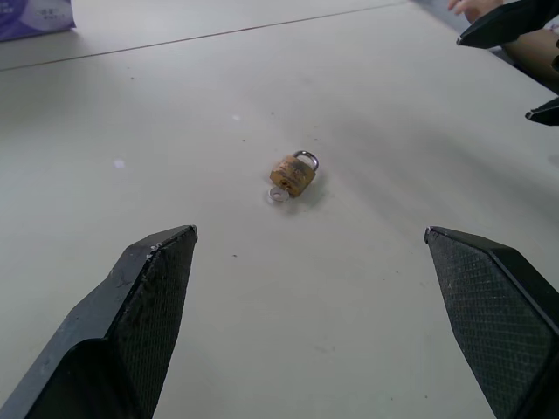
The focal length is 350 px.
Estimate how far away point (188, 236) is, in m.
0.094
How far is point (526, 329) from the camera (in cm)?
6.1
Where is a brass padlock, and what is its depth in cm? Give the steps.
Location: (292, 175)
Edge pixels: (284, 159), (309, 184)
Span in the image = √((309 − 284)² + (184 − 159)²) = 35 px
Physical span ≈ 2.3 cm
Depth = focal length × physical span / span in the image = 350 × 2.3 / 35 = 23.0 cm
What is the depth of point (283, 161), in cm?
23.0
